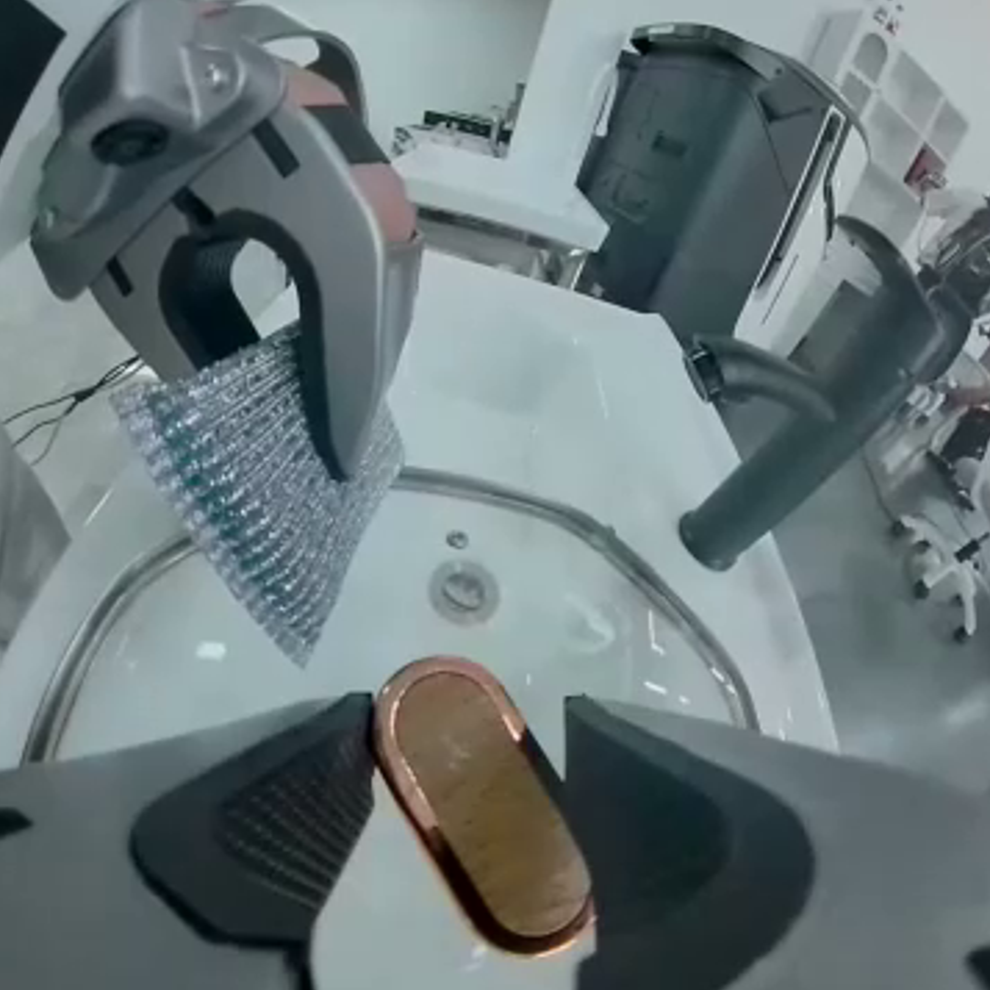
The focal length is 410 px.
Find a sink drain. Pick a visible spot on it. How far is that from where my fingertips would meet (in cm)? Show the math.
Where the fingertips would meet: pixel (442, 686), depth: about 10.7 cm
Sink drain: pixel (464, 589), depth: about 19.7 cm
Forward = object depth - fingertip depth = 19.7 - 10.7 = 9.0 cm
Right of the fingertips: about 0.5 cm
Down from the fingertips: about -0.6 cm
Distance = sqrt(forward^2 + right^2 + down^2) = sqrt(9.0^2 + 0.5^2 + (-0.6)^2) = 9.0 cm
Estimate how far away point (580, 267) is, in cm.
83.2
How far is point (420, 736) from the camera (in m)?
0.104
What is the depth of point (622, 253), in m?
1.097
